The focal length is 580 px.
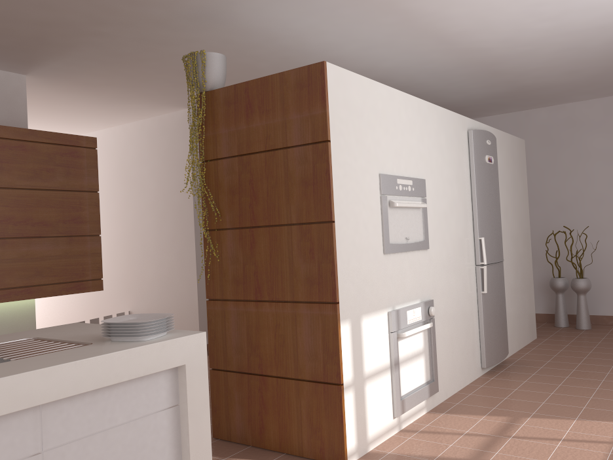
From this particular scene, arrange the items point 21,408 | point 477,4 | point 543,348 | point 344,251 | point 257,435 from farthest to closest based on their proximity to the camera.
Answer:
point 543,348
point 477,4
point 257,435
point 344,251
point 21,408

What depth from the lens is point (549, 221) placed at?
6.74 metres

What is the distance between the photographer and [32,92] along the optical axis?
16.4 ft

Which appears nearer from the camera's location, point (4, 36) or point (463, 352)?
point (4, 36)

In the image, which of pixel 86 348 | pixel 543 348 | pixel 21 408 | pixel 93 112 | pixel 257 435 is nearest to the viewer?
pixel 21 408

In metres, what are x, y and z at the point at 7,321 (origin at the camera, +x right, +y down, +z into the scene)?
(-2.20, 0.67, 4.28)

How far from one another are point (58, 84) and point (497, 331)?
4101 mm

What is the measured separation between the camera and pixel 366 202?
3146mm

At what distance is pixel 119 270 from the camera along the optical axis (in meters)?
6.56

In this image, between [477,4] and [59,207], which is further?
[59,207]

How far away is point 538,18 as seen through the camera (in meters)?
3.84

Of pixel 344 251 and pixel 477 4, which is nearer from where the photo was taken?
pixel 344 251

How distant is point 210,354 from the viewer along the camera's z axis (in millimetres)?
3362

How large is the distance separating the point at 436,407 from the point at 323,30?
2.57 metres

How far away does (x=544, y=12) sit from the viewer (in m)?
3.73

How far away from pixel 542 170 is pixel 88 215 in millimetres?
5032

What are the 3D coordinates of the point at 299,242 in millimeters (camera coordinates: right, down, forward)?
(-35, 62, 2979)

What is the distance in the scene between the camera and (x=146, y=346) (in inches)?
76.4

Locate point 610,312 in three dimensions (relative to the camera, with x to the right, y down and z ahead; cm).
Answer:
(334, 90, 639)

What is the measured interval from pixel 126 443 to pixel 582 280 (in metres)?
5.53

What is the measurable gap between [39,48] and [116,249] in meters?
3.05

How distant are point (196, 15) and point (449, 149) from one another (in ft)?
6.45

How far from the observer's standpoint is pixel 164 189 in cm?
611
